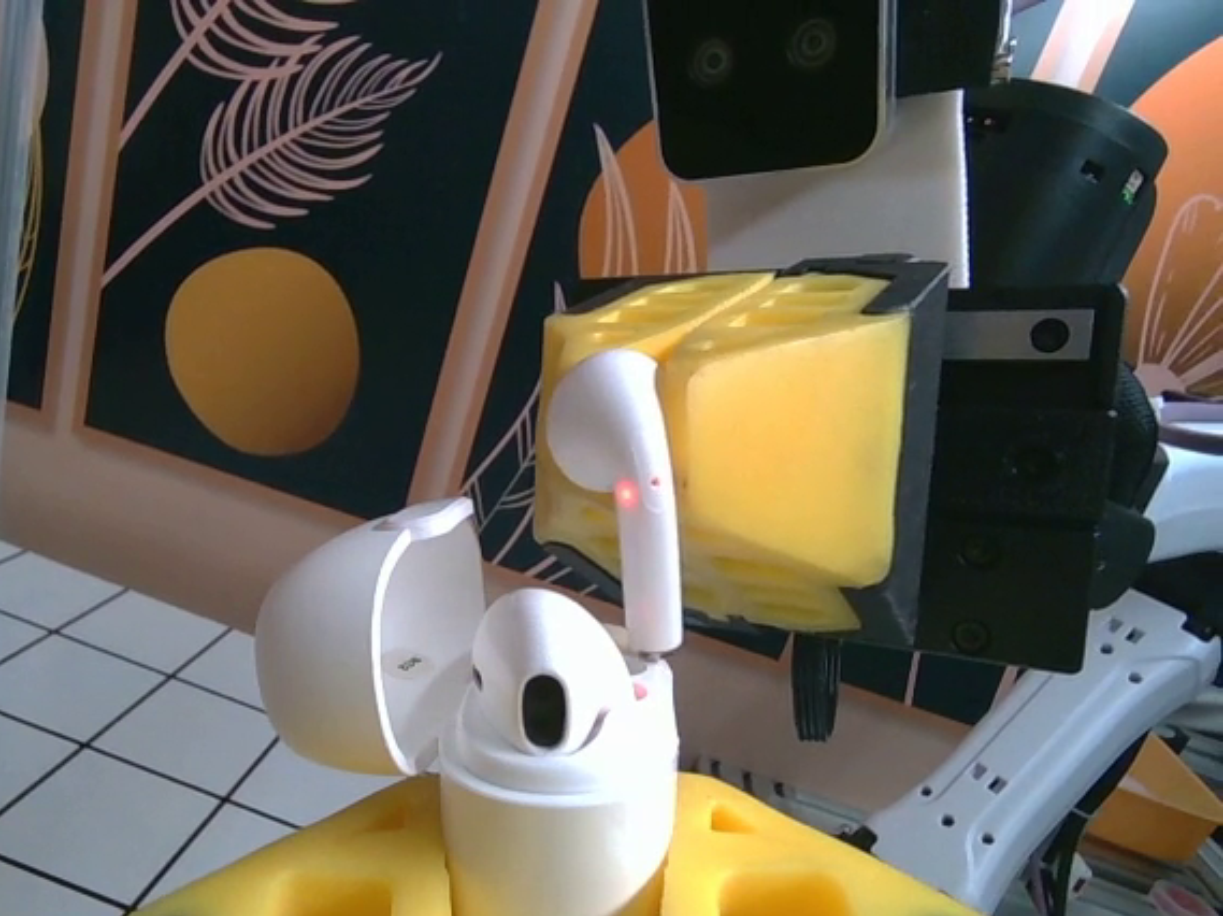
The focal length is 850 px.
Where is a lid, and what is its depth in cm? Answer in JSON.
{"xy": [370, 624], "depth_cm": 7.0}
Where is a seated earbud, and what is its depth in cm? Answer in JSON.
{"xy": [551, 671], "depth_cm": 6.8}
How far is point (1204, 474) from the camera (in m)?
0.34
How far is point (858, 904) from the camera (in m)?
0.07
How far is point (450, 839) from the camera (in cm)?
7.3
